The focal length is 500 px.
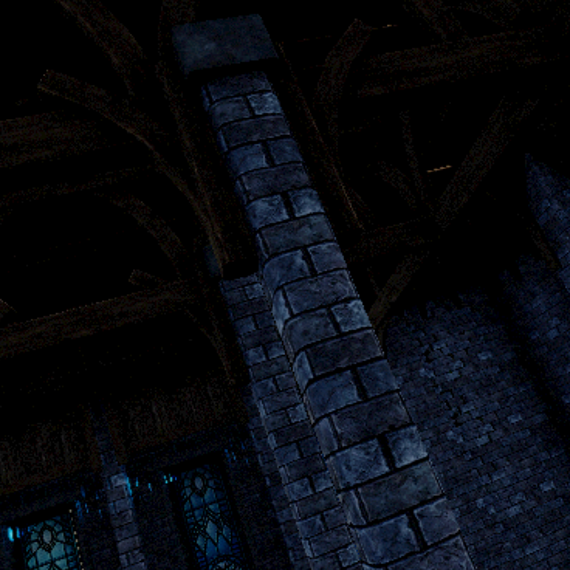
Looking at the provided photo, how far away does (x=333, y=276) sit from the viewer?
9.97 feet

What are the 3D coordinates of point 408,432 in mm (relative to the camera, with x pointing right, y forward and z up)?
(688, 2652, -825)

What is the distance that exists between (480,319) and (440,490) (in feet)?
32.7

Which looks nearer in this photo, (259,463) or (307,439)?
(307,439)

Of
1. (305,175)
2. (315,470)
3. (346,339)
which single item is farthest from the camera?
(315,470)

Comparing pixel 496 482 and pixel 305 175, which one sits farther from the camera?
pixel 496 482

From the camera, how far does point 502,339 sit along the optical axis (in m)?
11.5

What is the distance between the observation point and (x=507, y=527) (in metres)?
9.69

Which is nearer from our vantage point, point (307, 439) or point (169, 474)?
point (307, 439)

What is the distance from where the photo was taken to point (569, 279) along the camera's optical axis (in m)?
9.26

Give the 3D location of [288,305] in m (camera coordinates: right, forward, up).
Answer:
(0.03, 2.96, -0.13)

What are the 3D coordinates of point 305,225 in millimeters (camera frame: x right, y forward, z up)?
(140, 3175, 362)

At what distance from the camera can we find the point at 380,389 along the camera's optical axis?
9.01 feet

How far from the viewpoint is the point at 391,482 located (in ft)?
8.27

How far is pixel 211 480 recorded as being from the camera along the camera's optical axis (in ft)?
33.1

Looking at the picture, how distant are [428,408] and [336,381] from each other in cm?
873

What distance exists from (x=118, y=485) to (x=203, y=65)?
843cm

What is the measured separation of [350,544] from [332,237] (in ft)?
12.0

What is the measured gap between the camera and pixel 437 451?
10.3 m

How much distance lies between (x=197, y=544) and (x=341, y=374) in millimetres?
8491

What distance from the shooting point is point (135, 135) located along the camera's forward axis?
11.7 ft

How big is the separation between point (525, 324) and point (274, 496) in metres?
6.84

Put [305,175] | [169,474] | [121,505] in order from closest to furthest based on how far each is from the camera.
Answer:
[305,175] → [121,505] → [169,474]
